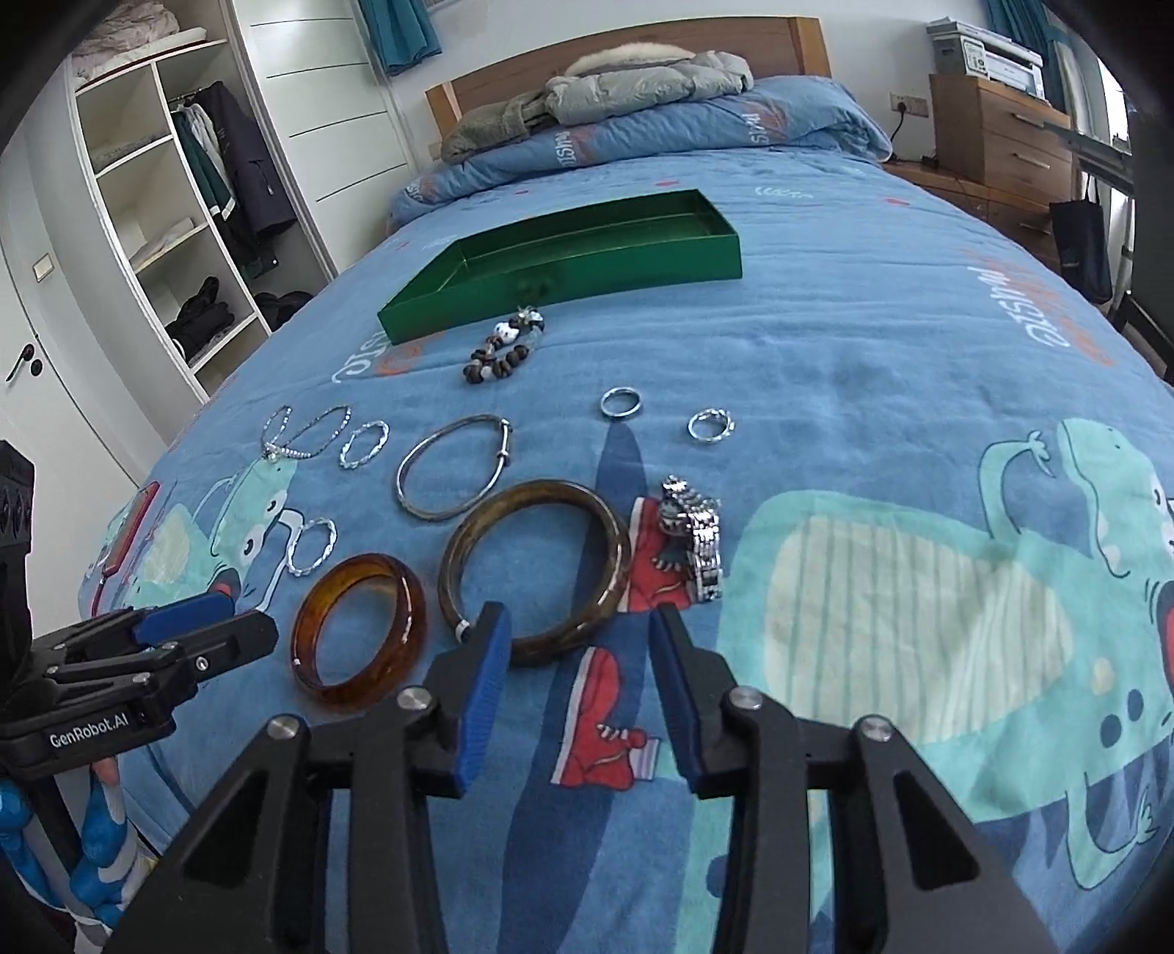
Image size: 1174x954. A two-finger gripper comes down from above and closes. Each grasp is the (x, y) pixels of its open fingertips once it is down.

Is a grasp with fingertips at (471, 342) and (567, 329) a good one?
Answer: Yes

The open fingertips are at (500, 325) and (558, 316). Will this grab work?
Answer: Yes

